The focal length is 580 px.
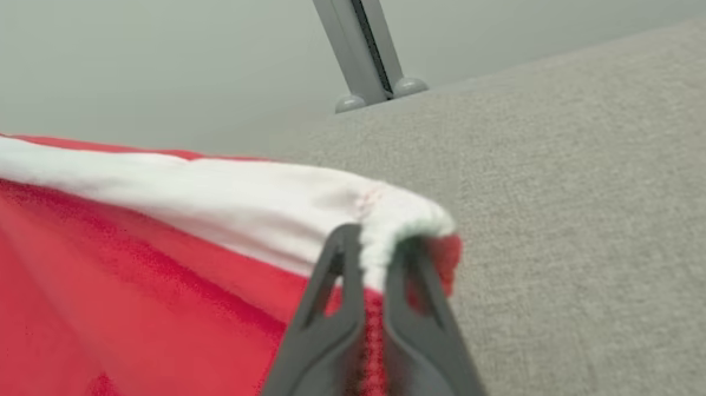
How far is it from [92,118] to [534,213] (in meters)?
0.63

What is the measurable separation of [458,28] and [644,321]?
19.11 inches

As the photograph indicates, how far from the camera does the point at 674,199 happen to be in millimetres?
191

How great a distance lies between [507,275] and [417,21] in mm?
459

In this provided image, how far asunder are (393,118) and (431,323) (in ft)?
0.84

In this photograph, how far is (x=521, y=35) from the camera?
1.934 feet

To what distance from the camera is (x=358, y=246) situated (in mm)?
92

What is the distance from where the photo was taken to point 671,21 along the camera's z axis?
554 mm

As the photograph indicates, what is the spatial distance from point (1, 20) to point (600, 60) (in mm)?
633

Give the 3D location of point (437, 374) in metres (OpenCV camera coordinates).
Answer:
(0.010, 0.021, 0.068)

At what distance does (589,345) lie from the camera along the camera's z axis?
158 millimetres

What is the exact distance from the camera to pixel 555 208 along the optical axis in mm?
208

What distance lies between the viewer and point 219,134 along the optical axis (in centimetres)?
69.2

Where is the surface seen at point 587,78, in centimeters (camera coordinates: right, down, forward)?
(11.8, -6.1, 28.8)

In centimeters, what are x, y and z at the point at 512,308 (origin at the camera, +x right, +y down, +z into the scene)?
(5.0, 3.4, 17.8)

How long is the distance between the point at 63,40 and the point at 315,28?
0.933ft

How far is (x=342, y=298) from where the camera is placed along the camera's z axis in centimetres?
8.3

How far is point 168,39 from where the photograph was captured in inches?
25.07
